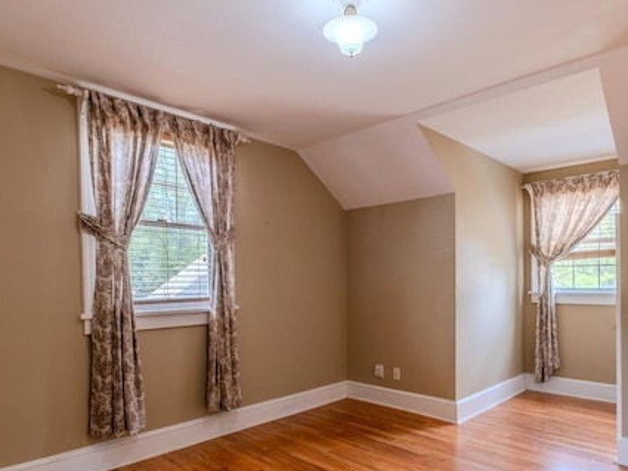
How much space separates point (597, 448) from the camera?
9.50 ft

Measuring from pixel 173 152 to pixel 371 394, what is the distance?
2953 mm

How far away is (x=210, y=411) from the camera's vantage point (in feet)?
11.4

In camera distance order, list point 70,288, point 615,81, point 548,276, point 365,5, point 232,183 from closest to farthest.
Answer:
point 365,5 < point 615,81 < point 70,288 < point 232,183 < point 548,276

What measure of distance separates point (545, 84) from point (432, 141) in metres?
1.07

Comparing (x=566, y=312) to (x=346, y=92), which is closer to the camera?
(x=346, y=92)

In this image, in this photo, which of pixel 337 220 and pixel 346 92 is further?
pixel 337 220

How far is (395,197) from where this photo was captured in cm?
416

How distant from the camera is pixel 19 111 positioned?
9.32 ft

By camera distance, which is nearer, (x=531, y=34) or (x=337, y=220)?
(x=531, y=34)

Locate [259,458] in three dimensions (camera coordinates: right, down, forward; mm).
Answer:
(-377, 1597, 3067)

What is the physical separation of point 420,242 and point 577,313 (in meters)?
1.92

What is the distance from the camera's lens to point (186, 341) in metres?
3.42

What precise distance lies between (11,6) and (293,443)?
3162 mm

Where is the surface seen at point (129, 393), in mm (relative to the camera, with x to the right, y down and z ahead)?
(-1217, 1062, 2981)

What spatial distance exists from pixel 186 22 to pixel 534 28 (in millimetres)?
1756

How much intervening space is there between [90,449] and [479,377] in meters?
3.17

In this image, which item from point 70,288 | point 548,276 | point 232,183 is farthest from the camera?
point 548,276

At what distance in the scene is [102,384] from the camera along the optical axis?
292 centimetres

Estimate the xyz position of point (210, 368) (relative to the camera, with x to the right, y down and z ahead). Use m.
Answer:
(-0.79, 1.05, 3.43)

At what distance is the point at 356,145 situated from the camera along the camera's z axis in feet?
12.7

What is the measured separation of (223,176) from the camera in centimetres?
362

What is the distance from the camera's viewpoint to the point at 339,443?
3250 millimetres
